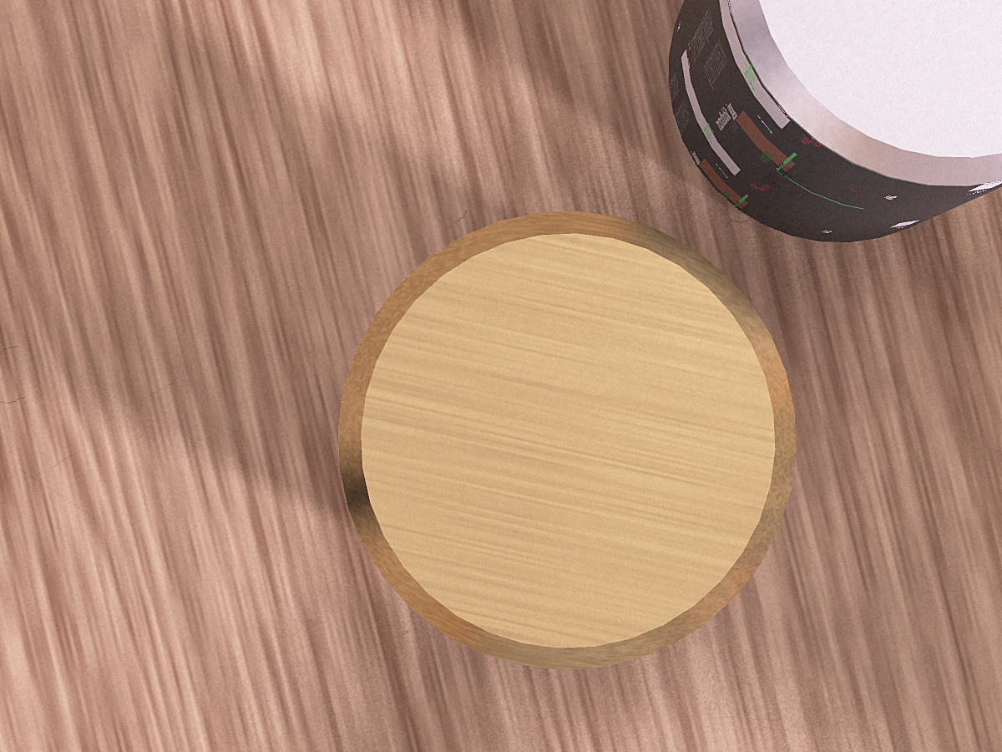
the can at (567,440) distance to camera: 11.5 inches
the surface at (566,541) distance to camera: 11.5 inches
the surface at (422,115) distance to camera: 15.9 inches
